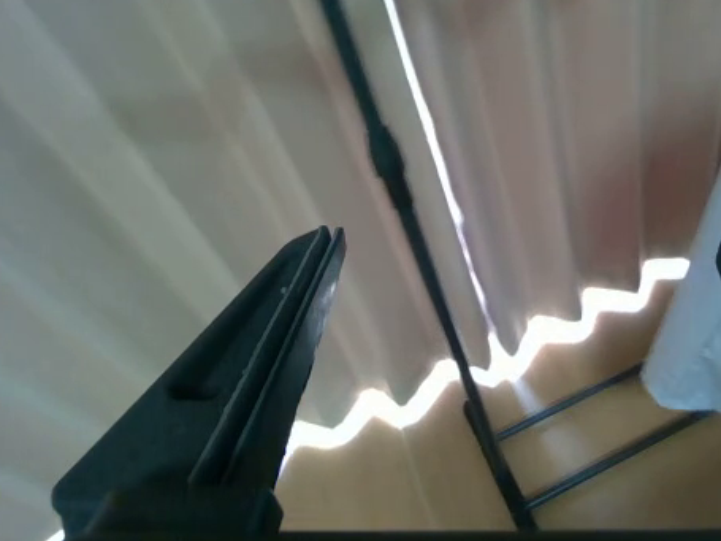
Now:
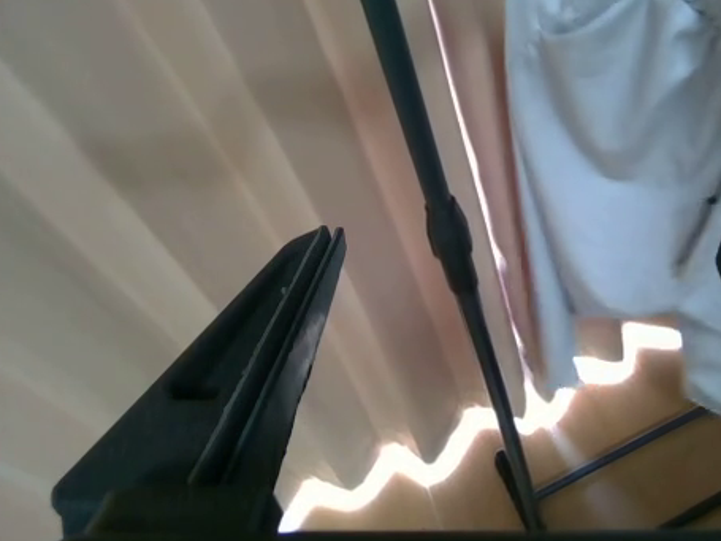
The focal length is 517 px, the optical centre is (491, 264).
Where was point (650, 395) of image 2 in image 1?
[606, 351]
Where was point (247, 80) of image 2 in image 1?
[237, 52]
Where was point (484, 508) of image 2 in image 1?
[452, 448]
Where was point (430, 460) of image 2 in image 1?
[402, 403]
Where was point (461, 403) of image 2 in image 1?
[432, 354]
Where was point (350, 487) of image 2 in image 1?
[331, 426]
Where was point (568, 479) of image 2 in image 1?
[526, 423]
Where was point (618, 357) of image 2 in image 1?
[577, 317]
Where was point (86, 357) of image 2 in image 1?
[101, 290]
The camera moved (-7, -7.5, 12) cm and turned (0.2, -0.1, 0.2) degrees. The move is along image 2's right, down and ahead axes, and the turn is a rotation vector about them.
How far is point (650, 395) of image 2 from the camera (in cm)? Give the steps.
In image 1: (606, 351)
Lens distortion: small
With the camera's turn undone = (606, 351) rotated by (-0.2, 0.1, -0.2) degrees = (607, 352)
Shift in x = 607 - 650 = -43 px
Pixels from centre = 607 - 491 = 116 px
Depth = (focal length * move right - pixels from centre * move ahead) / shift = (517 * (-7) - 116 * 12) / (-43) = (-3619 - 1392) / (-43) = -5011 / (-43) = 116.5 cm
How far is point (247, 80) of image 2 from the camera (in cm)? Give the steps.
In image 1: (237, 52)
Lens distortion: small
With the camera's turn undone = (237, 52) rotated by (-0.2, 0.1, -0.2) degrees = (238, 55)
Shift in y = 55 - 80 = -25 px
Pixels from centre = 55 - 264 = -209 px
Depth = (focal length * move down - pixels from centre * move ahead) / shift = (517 * (-7.5) - (-209) * 12) / (-25) = (-3877.5 - (-2508)) / (-25) = -1369.5 / (-25) = 54.8 cm
